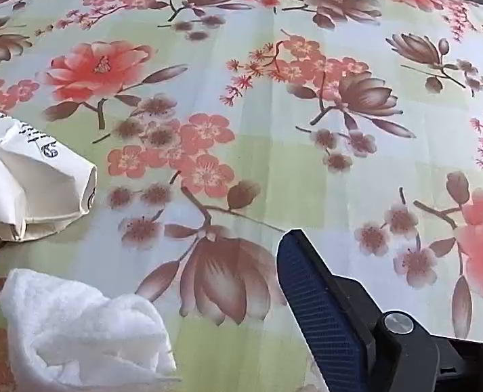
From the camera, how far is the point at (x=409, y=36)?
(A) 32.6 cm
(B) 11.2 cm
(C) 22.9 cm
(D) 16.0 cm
A
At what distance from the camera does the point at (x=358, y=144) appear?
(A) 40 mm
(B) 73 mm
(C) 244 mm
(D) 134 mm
C
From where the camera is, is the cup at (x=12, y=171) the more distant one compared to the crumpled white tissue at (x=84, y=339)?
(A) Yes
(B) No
A
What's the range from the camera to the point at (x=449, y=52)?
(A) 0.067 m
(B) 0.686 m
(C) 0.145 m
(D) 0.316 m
D
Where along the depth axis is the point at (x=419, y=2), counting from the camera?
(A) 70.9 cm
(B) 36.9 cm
B
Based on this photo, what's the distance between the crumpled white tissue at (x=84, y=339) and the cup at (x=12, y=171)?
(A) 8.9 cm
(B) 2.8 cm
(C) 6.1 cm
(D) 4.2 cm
A
